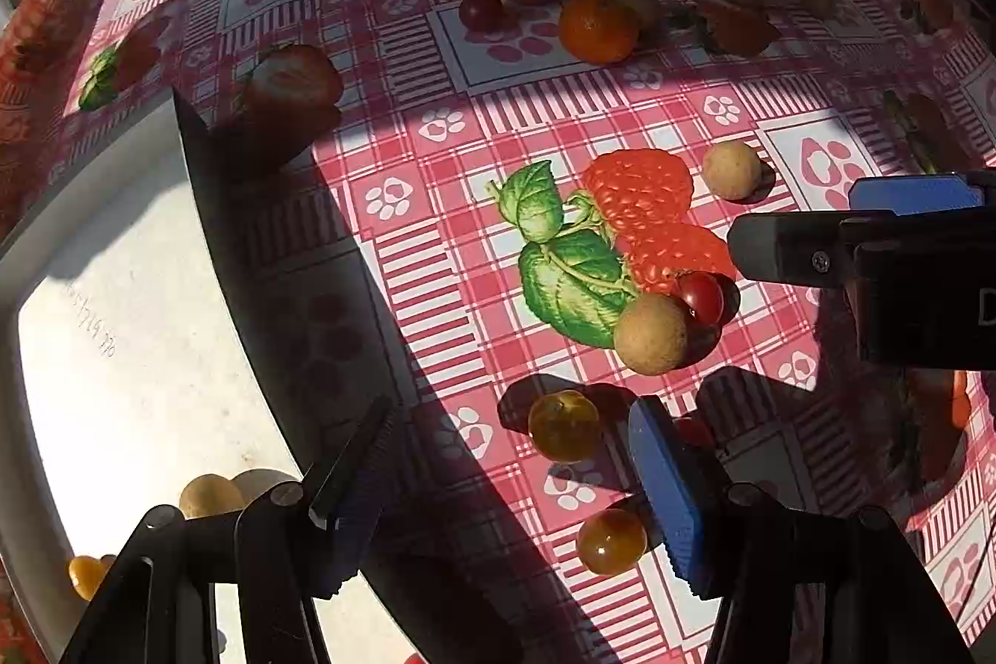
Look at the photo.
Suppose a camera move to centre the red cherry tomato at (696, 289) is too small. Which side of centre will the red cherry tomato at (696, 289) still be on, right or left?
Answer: right
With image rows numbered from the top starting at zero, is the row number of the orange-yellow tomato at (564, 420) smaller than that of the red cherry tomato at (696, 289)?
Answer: no
